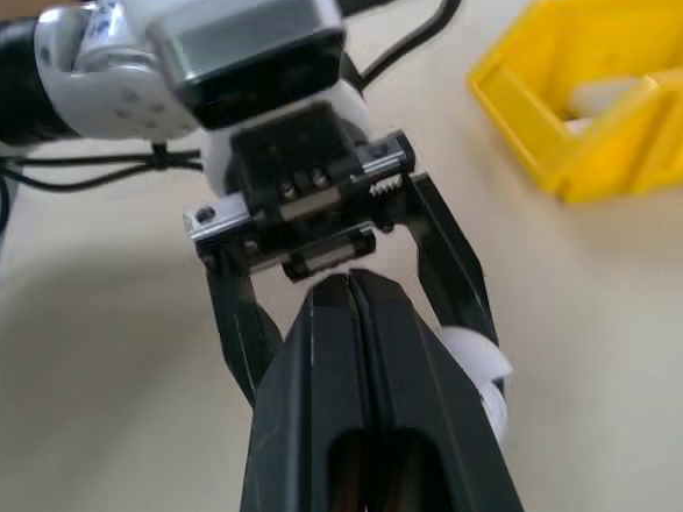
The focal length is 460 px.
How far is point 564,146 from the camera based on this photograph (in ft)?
0.850

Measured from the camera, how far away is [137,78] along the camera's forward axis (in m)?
0.195

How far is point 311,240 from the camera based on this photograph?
0.154 m

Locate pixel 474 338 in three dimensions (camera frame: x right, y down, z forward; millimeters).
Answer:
(38, 23, 132)

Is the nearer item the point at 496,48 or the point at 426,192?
the point at 426,192

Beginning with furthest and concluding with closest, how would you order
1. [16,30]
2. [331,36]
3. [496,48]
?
1. [496,48]
2. [16,30]
3. [331,36]

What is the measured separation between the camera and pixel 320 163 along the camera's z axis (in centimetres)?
14.7

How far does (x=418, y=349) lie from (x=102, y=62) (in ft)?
0.651

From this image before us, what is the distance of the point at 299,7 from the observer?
101mm

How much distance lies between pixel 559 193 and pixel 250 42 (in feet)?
0.796

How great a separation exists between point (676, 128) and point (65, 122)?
31.8 centimetres

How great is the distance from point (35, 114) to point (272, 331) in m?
0.169

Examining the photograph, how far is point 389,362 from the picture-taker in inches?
2.56

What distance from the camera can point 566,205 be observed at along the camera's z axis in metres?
0.288

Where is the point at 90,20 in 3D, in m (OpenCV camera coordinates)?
(-0.114, -0.107, 0.201)

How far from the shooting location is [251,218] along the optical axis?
0.144 meters

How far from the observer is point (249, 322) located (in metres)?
0.138

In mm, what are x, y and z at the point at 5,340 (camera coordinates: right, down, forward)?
(-204, 51, 267)

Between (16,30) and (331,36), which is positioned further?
(16,30)

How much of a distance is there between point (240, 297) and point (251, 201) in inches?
1.19

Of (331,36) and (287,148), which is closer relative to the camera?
(331,36)

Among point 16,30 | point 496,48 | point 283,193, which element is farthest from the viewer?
point 496,48

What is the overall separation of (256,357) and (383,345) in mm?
73
